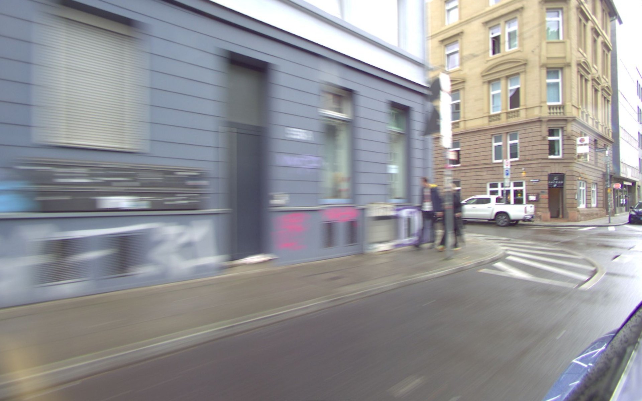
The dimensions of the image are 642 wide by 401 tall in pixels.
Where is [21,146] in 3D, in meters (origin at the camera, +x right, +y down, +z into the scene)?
(-3.70, -0.61, 4.15)

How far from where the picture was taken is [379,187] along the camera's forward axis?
863 cm

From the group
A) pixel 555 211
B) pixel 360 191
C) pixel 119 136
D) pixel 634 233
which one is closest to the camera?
pixel 119 136

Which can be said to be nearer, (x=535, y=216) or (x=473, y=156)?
(x=535, y=216)

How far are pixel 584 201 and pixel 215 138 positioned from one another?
1048 inches

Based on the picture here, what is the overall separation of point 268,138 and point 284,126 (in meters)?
0.40

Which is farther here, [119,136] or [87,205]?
[119,136]

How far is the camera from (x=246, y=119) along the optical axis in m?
6.49

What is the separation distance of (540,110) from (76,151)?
25251 millimetres

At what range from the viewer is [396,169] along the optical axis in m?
10.1

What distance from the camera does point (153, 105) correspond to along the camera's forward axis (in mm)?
5150

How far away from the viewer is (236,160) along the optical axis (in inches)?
249

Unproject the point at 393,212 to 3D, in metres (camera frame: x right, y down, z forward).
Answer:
(2.08, 0.41, 9.00)

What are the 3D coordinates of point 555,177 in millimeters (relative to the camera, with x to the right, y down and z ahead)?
(15554, -1173, 21575)

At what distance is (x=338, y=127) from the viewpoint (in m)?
8.62

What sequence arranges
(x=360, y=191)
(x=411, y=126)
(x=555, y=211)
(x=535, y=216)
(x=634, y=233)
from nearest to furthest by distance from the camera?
(x=360, y=191), (x=411, y=126), (x=634, y=233), (x=535, y=216), (x=555, y=211)

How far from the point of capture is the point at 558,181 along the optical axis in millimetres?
21590

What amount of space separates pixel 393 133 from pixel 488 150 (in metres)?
17.7

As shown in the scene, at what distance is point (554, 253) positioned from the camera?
30.3 ft

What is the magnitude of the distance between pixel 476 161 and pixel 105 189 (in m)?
25.2

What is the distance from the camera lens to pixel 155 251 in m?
5.11

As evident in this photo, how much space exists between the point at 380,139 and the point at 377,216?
1.98 m

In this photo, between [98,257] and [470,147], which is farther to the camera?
[470,147]
